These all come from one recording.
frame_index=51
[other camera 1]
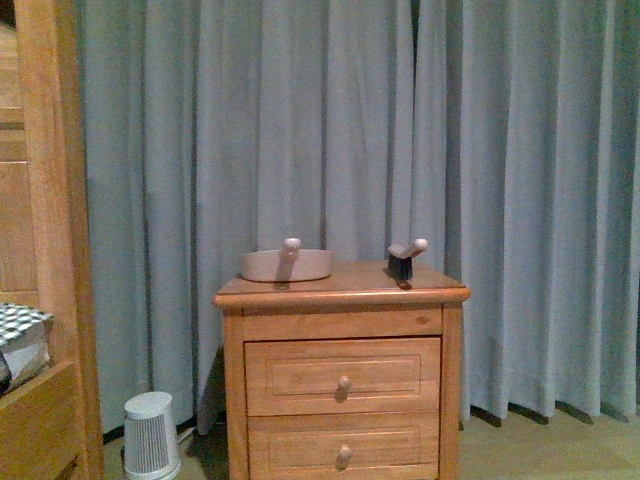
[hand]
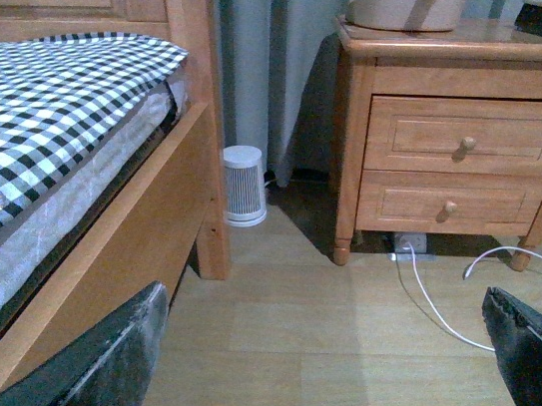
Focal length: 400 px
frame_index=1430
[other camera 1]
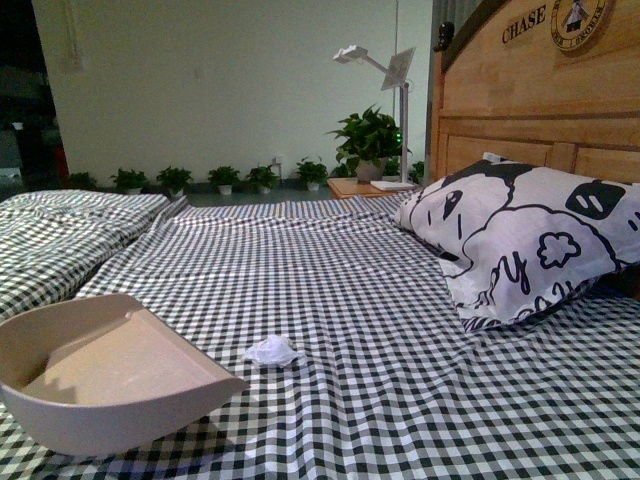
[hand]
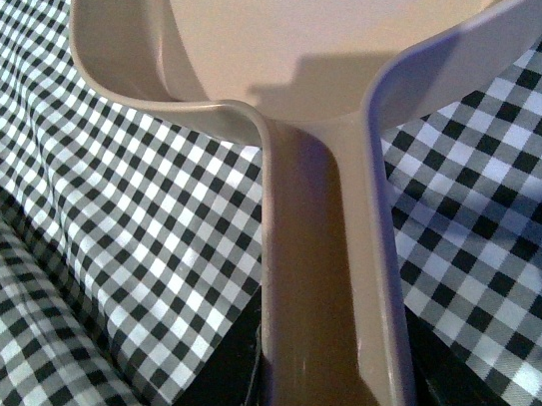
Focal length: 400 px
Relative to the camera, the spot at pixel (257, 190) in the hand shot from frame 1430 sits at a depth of 0.267 m.
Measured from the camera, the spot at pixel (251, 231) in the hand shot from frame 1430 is 0.261 m away.
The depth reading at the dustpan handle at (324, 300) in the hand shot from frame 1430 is 0.087 m.
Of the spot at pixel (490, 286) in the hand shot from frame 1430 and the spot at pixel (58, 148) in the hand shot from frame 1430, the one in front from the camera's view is the spot at pixel (490, 286) in the hand shot from frame 1430.
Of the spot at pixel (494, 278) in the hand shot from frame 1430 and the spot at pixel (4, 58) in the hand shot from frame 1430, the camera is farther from the spot at pixel (4, 58) in the hand shot from frame 1430.
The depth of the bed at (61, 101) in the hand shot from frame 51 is 0.356 m.
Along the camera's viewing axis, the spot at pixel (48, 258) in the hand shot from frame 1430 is 0.342 m out.
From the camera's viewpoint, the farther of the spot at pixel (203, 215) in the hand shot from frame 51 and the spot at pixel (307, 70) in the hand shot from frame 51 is the spot at pixel (307, 70) in the hand shot from frame 51.
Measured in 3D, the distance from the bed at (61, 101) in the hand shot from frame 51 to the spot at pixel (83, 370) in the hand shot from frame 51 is 0.343 m.
